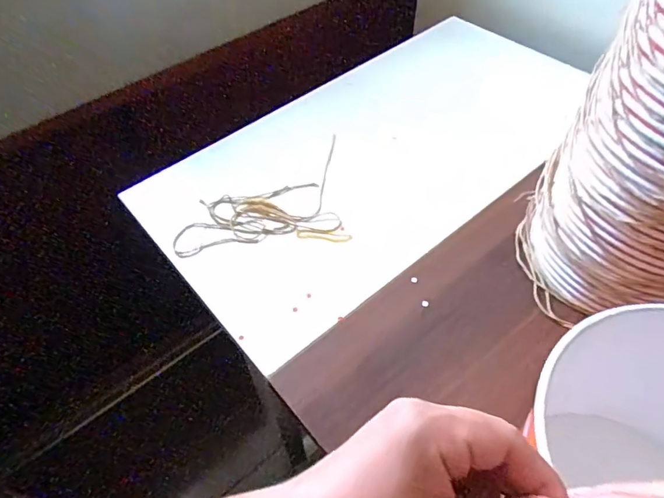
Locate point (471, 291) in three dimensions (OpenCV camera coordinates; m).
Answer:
(0.127, 0.039, 0.435)

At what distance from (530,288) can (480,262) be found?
0.05 metres

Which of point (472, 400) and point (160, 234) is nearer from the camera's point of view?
point (472, 400)

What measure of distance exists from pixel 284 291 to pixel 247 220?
0.10 meters

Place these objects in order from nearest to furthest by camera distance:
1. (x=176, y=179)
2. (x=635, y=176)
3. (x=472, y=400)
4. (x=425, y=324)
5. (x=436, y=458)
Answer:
(x=436, y=458) → (x=635, y=176) → (x=472, y=400) → (x=425, y=324) → (x=176, y=179)

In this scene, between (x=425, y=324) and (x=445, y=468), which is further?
(x=425, y=324)

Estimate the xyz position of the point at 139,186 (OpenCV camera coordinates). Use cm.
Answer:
(-22.3, -7.2, 52.7)

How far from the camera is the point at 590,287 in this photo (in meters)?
0.40

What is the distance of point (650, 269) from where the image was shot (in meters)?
0.36

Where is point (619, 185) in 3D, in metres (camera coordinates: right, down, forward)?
(0.200, -0.045, 0.336)

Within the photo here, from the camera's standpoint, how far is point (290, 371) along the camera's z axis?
0.39 m

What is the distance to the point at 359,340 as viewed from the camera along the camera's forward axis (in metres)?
0.41

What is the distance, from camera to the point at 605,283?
1.268 ft

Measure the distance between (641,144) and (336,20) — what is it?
70.7 cm

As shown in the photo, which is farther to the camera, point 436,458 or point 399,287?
point 399,287

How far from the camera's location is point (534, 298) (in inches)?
16.78

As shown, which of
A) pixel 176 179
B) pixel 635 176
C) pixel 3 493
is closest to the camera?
pixel 3 493

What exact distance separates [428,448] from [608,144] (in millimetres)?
265

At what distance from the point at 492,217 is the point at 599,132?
0.15 meters

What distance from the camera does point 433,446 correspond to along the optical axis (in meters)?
0.18

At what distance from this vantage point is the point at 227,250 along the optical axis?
18.53 inches

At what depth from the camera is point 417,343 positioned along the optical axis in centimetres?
40.6

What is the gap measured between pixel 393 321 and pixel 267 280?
4.94 inches
